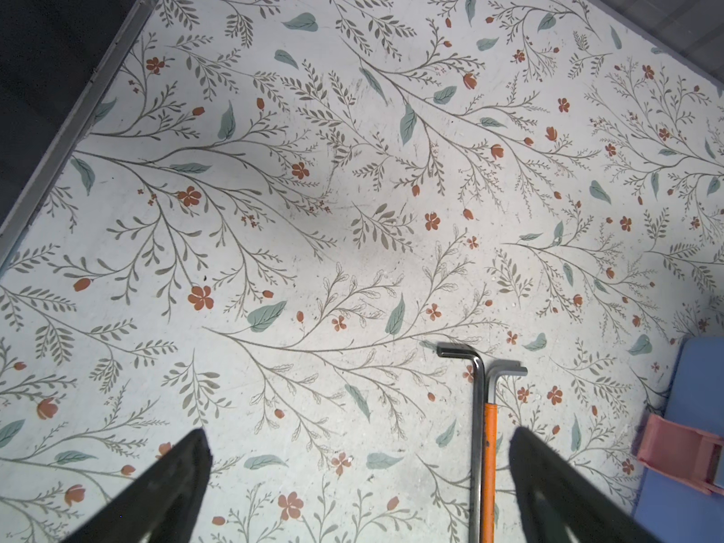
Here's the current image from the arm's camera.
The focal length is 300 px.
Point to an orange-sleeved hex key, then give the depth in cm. (487, 469), 26.5 cm
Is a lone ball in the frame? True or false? False.
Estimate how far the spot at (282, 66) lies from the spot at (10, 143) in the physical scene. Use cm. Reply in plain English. My estimate is 22.0 cm.
